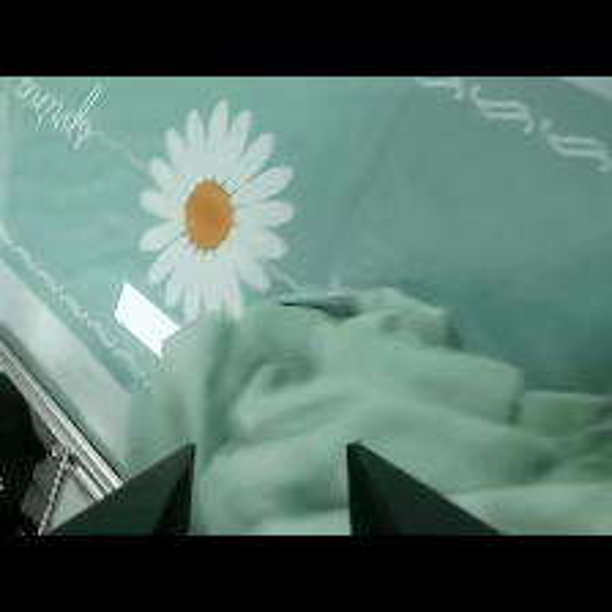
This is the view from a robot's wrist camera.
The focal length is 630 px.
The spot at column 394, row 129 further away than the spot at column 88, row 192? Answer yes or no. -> No
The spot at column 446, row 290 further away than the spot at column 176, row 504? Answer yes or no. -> Yes
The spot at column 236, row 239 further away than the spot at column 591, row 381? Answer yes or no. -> Yes
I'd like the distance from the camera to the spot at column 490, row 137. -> 26.3 centimetres
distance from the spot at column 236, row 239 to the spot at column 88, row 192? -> 14.6 centimetres
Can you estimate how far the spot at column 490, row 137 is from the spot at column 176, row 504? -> 20.0 centimetres
